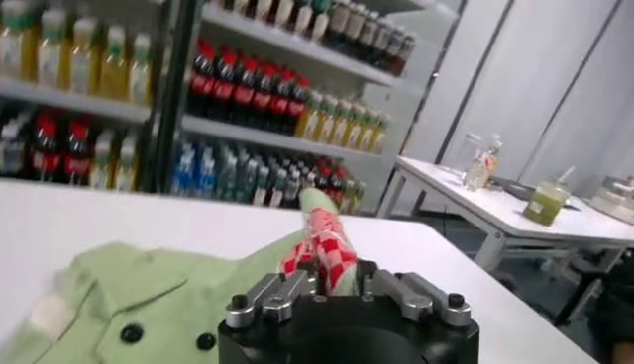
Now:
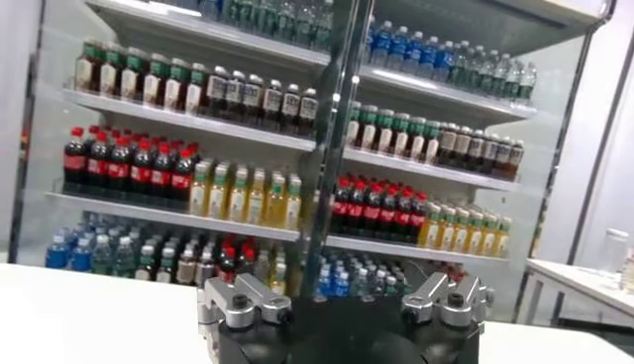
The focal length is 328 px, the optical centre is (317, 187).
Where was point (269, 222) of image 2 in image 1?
[106, 93]
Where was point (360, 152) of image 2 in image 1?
[231, 17]
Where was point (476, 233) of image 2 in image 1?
[356, 128]
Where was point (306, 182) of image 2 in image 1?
[158, 46]
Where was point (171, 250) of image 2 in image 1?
out of view
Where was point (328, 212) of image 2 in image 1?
[184, 88]
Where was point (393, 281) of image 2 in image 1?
[266, 173]
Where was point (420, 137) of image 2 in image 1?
[308, 9]
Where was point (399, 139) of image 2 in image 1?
[282, 7]
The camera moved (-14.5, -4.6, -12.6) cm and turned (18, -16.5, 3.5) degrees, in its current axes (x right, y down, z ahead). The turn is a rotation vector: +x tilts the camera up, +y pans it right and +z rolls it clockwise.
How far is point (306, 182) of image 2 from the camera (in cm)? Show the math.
Match in image 1: (158, 46)
Lens distortion: small
With the camera's turn undone = (158, 46) rotated by (-18, 16.5, -3.5) degrees = (266, 170)
Disparity in x = 266 - 306 = -40 px
Pixels from centre = 266 - 317 = -51 px
Depth = (focal length * move right - pixels from centre * move ahead) / disparity = (328 * (-14.5) - (-51) * (-12.6)) / (-40) = (-4756 - 642.6) / (-40) = -5398.6 / (-40) = 135.0 cm
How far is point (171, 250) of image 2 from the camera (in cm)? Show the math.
Match in image 1: out of view, so can't triangulate
Depth ~ 122.4 cm
